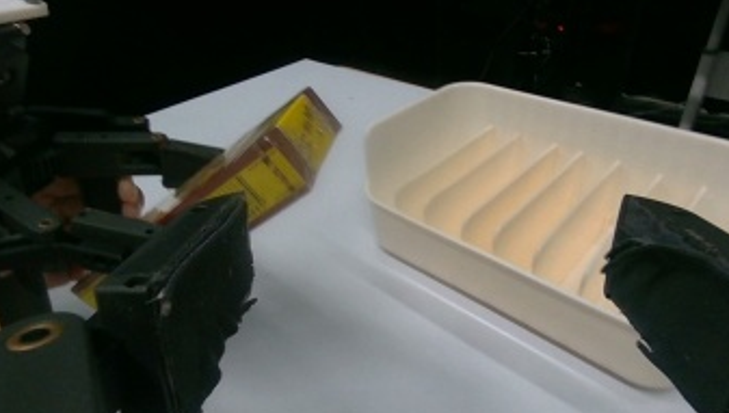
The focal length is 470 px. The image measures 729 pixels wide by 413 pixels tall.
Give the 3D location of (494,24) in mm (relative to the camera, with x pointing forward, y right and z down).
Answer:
(1609, 452, -633)

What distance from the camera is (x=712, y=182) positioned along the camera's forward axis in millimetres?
287

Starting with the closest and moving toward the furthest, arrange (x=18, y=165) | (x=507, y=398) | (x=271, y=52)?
1. (x=18, y=165)
2. (x=507, y=398)
3. (x=271, y=52)

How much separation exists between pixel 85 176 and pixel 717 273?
0.24 m

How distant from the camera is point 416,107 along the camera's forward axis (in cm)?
35.6

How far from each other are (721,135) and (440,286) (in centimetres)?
192.0

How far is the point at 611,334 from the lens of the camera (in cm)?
23.3

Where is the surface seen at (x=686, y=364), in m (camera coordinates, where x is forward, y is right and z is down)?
(0.073, 0.052, 0.025)

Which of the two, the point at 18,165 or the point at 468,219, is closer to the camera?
the point at 18,165

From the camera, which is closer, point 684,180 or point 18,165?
point 18,165

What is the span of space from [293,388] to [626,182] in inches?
10.22

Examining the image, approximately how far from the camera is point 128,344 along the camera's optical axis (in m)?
0.07

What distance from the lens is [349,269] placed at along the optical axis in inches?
13.60

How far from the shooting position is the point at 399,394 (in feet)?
0.85

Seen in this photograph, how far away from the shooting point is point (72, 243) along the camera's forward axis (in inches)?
6.83

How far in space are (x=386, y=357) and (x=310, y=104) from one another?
0.16 m

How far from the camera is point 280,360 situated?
0.28 metres

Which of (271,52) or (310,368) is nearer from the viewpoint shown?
(310,368)

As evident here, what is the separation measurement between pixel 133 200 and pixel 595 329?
248 millimetres

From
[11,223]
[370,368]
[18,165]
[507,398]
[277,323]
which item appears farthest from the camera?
[277,323]

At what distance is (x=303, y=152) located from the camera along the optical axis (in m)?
0.17

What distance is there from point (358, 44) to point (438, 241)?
1.57 m

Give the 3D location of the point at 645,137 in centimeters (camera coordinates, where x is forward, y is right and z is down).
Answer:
(30.7, 18.9, -4.7)
